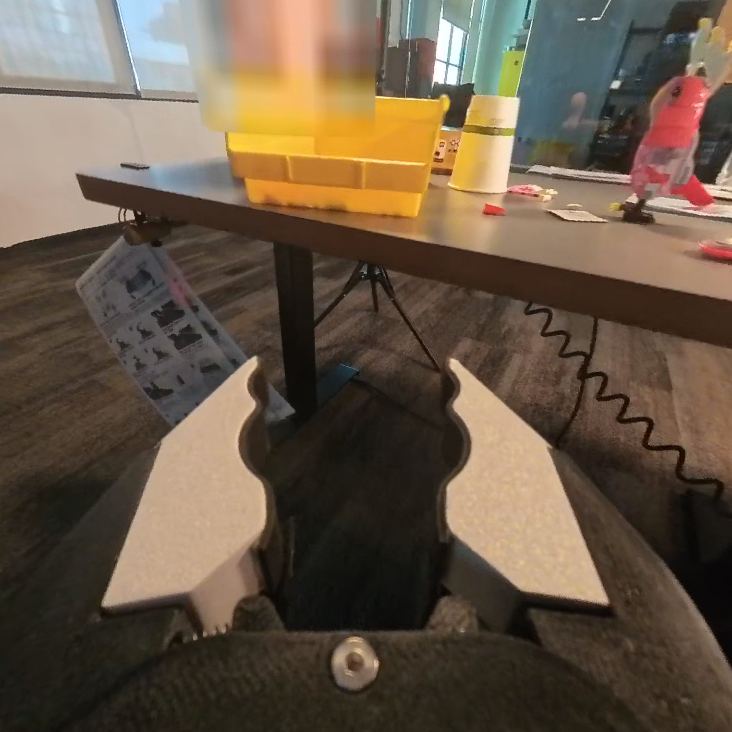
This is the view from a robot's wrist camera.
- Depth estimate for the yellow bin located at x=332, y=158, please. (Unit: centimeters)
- 39.5 cm
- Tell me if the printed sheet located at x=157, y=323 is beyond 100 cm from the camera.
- Nope
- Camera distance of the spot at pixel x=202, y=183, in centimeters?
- 54.0 cm
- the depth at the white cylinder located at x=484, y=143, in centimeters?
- 58.1 cm
